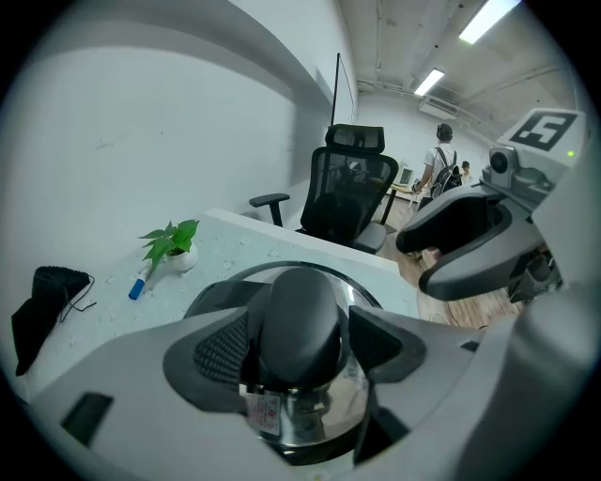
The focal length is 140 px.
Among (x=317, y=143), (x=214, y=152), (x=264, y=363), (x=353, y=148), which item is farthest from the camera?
(x=317, y=143)

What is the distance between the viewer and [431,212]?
0.10 m

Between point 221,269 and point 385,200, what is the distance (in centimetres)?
352.3

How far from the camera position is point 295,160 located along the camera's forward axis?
3.655 ft

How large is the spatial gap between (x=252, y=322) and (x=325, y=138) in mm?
1000

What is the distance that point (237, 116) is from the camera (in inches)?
19.00

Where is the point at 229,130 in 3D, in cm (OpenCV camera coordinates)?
(-30.3, -47.1, 48.3)

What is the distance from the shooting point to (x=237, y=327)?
0.07 meters

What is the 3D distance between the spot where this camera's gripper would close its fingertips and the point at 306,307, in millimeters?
17

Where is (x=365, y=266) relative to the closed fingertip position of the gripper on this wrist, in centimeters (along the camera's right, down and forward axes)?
(13.3, 0.5, 17.5)

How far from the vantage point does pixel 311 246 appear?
0.33 m

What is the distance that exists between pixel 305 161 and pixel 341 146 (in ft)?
2.08

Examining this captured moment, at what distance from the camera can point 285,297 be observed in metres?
0.10

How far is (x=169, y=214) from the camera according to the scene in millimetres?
375

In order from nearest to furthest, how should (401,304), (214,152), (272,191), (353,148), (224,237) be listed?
(401,304) < (224,237) < (214,152) < (353,148) < (272,191)

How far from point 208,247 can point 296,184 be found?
113.7 cm

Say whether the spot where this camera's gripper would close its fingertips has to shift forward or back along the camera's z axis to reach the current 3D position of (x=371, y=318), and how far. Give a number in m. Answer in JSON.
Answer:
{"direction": "back", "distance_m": 0.033}

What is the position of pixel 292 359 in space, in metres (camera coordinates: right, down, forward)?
(-0.004, 0.069, 0.067)

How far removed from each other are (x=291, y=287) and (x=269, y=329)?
3.5 centimetres

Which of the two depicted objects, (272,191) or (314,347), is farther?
(272,191)

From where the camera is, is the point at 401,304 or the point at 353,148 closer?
the point at 401,304

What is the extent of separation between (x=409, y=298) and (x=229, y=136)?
0.81m

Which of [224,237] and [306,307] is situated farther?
[224,237]

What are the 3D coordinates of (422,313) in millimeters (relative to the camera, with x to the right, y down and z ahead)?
(1091, 663, 949)

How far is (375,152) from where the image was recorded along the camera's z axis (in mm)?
645

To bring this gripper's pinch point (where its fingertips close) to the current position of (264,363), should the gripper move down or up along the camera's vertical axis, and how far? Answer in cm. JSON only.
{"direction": "down", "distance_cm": 1.8}

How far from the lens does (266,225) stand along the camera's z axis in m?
0.39
